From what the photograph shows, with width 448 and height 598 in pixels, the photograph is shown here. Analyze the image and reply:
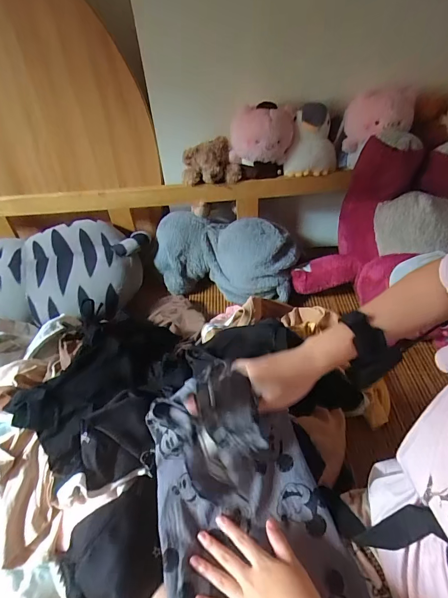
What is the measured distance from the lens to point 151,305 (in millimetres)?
940

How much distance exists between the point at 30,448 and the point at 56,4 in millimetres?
899

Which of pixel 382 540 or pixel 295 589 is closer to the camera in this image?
pixel 295 589

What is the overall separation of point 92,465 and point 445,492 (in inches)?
16.95

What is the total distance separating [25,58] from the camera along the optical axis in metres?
0.844

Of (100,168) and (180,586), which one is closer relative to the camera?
(180,586)

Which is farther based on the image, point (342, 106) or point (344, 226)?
point (342, 106)

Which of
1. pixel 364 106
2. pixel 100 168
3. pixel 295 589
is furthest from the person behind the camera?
pixel 100 168

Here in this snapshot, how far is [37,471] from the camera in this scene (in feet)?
1.702

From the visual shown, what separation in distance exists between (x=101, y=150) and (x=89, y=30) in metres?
0.285

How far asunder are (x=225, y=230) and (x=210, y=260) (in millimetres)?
86

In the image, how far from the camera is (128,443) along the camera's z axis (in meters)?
0.541

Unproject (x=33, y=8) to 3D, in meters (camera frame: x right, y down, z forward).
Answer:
(-0.416, -0.636, 0.777)

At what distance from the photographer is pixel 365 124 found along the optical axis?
0.833m

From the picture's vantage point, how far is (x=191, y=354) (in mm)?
625

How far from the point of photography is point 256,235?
852mm

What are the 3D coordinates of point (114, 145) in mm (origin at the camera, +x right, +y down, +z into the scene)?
(-309, -431, 1000)

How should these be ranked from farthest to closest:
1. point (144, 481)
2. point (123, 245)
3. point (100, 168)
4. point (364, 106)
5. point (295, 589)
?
point (100, 168) → point (123, 245) → point (364, 106) → point (144, 481) → point (295, 589)

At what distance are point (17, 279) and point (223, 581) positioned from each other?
76.0 centimetres

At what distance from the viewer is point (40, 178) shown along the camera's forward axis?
103.9 centimetres

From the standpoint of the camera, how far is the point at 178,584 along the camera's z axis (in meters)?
0.399

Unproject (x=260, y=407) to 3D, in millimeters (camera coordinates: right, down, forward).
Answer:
(42, 124, 406)

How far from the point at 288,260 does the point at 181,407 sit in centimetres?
49.6
